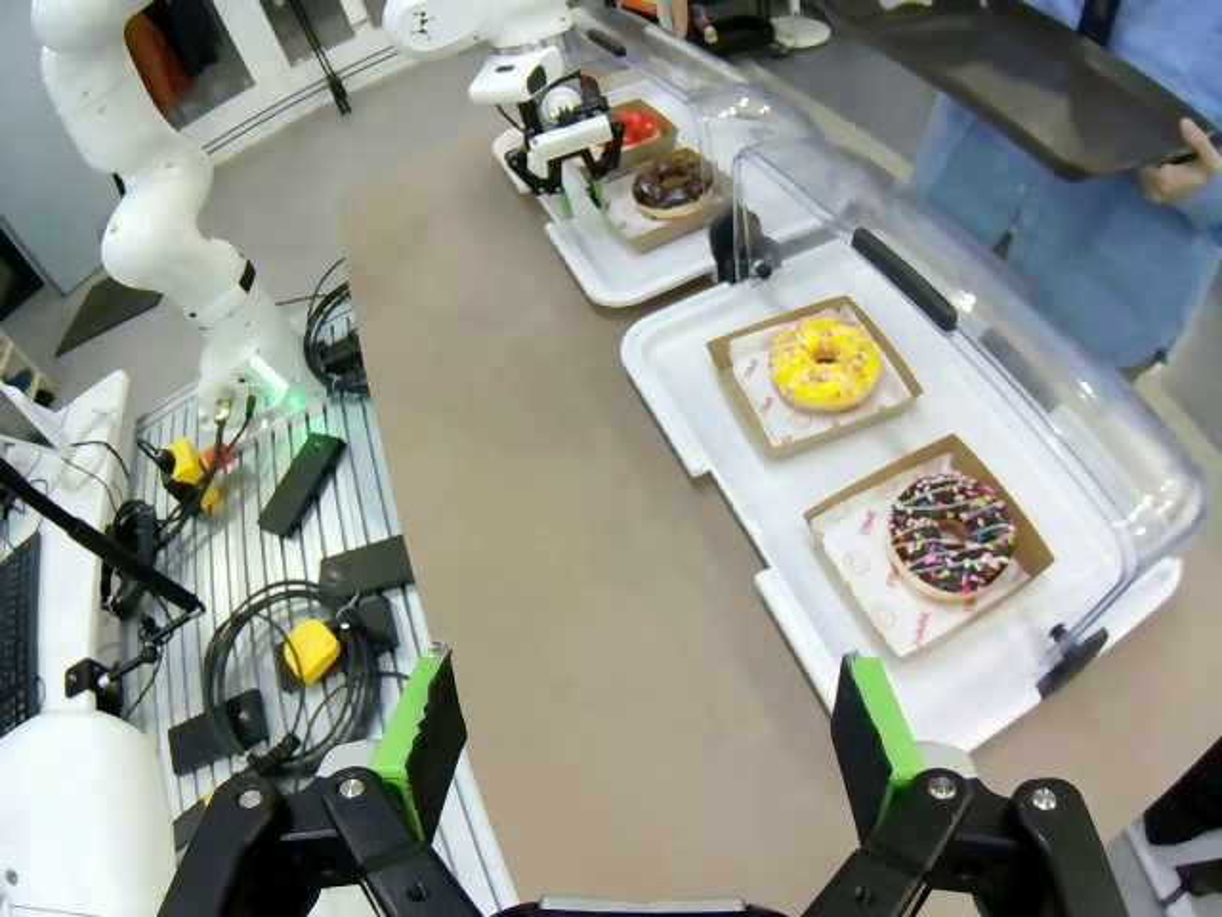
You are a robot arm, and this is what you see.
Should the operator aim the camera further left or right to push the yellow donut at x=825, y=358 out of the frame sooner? left
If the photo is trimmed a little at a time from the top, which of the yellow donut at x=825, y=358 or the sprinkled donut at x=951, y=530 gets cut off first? the yellow donut
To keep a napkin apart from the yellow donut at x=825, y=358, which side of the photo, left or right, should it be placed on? left
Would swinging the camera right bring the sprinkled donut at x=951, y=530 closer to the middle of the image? yes
